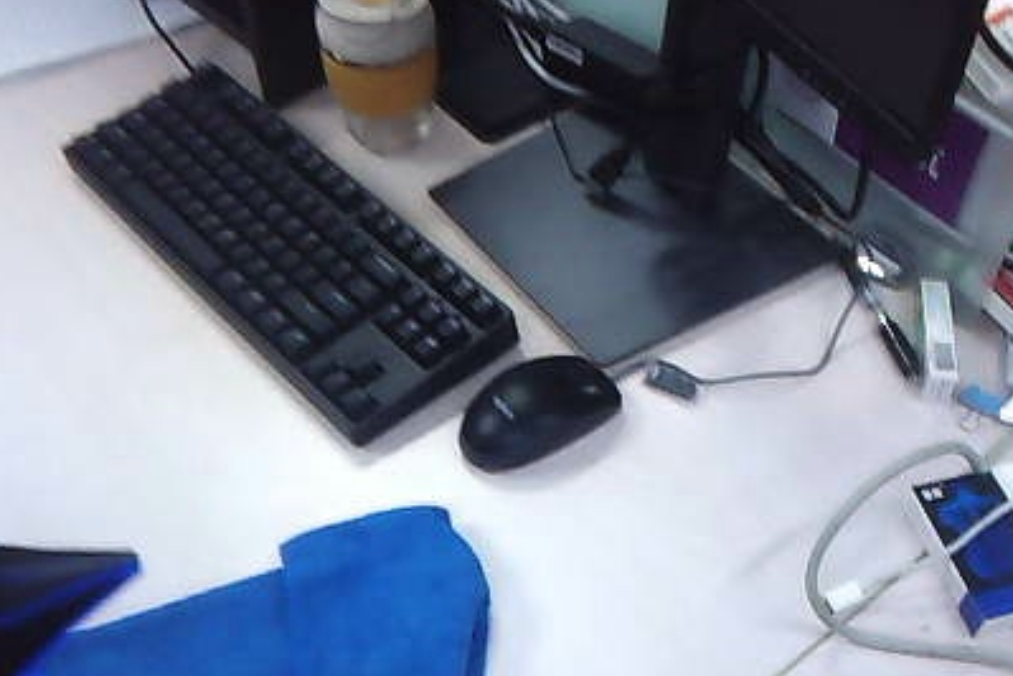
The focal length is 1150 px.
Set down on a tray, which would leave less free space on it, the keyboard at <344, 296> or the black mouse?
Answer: the keyboard
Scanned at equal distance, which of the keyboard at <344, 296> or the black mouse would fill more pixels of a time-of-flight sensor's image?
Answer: the keyboard
